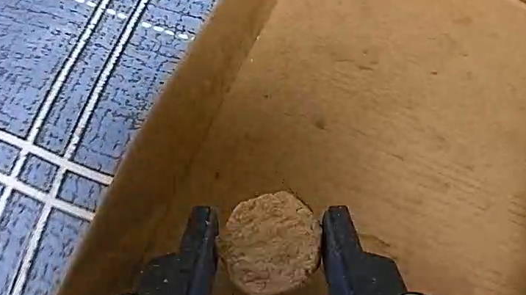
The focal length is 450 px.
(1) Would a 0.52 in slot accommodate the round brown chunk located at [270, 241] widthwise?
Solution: Nope
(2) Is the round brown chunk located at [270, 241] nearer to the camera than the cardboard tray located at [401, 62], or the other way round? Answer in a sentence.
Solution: Of the round brown chunk located at [270, 241] and the cardboard tray located at [401, 62], the one nearer the lens is the round brown chunk.
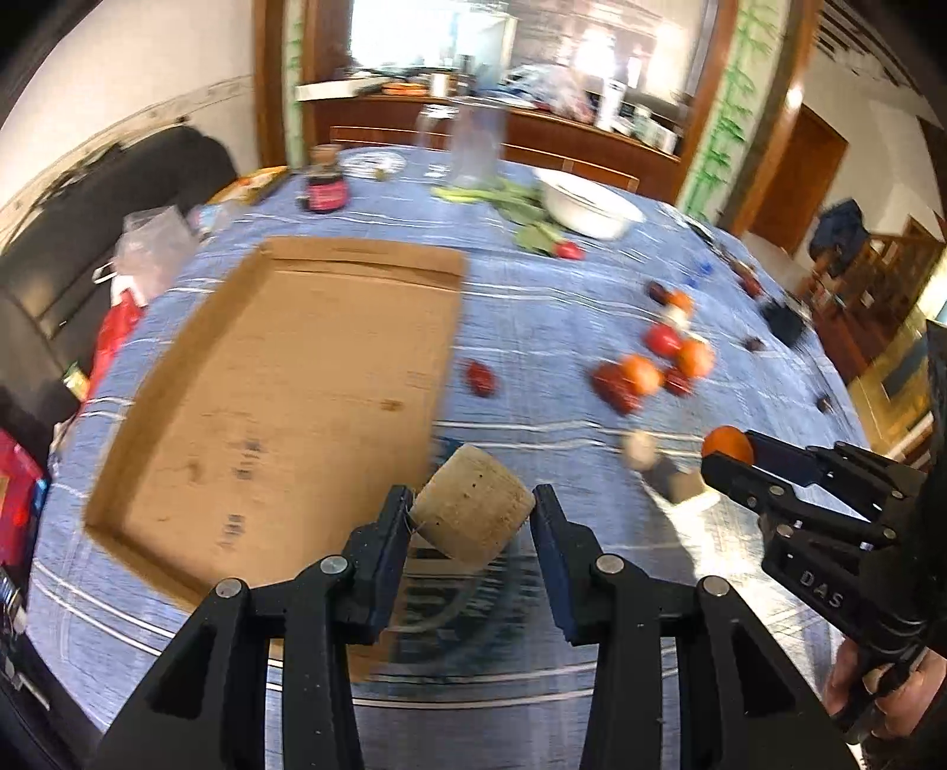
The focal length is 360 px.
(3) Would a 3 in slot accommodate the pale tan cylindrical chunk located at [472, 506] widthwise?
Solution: Yep
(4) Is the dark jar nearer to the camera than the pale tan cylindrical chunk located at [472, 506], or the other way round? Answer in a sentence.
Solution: Of the dark jar and the pale tan cylindrical chunk located at [472, 506], the one nearer the lens is the pale tan cylindrical chunk.
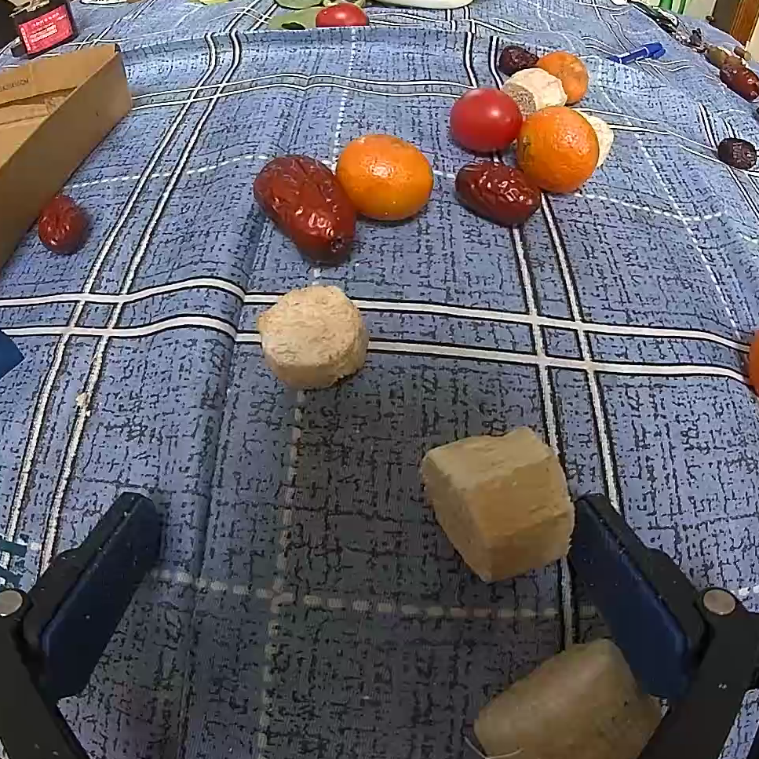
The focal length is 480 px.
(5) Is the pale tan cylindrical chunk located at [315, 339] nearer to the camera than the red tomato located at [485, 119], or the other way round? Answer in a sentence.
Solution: Of the pale tan cylindrical chunk located at [315, 339] and the red tomato located at [485, 119], the one nearer the lens is the pale tan cylindrical chunk.
